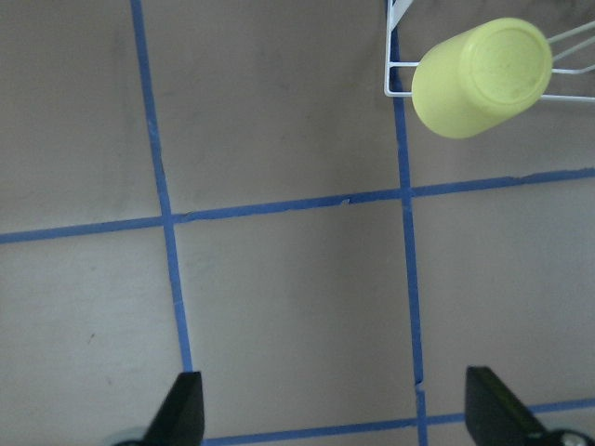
Prompt: In the gripper frame, how far must I translate up or down so I'm aligned with the bright yellow IKEA cup at <482, 76> (centimetres)? Digits only. Count up as positive.
Response: +13.7

Prompt: L/R offset to the bright yellow IKEA cup at <482, 76> from the tips (centimetres)? Digits only. Use signs: + is right.
Response: +9.7

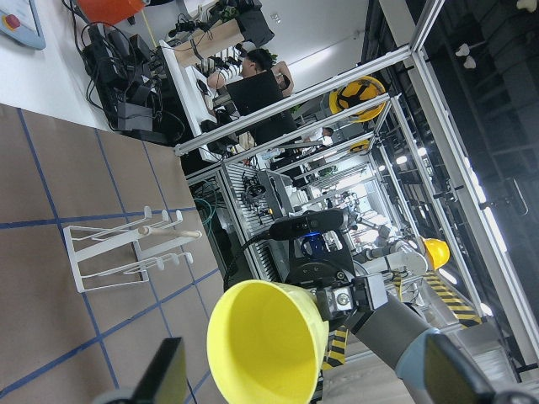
Prompt: L/R offset to the bright yellow IKEA cup at <268, 332> from the tips (centimetres)? Digits only. Count right as positive.
Response: -1.5

